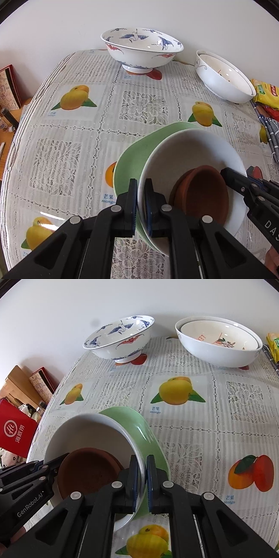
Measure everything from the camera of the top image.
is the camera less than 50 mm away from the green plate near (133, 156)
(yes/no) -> No
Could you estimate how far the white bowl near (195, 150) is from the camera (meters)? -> About 0.126 m
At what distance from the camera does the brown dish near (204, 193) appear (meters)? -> About 0.114 m
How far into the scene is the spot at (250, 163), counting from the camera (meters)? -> About 0.204 m
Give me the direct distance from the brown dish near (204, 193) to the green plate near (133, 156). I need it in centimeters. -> About 8.3 cm
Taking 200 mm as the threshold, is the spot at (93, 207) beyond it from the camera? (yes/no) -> No
